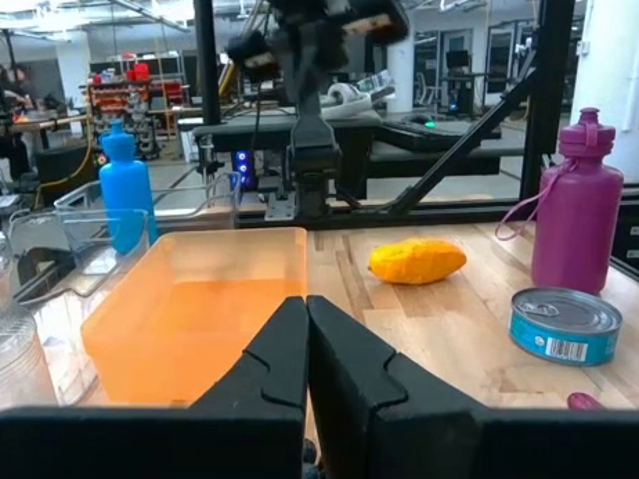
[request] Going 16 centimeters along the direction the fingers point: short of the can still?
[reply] Yes.
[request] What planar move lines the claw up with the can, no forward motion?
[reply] 25.1 centimeters to the right and 14.7 centimeters down.
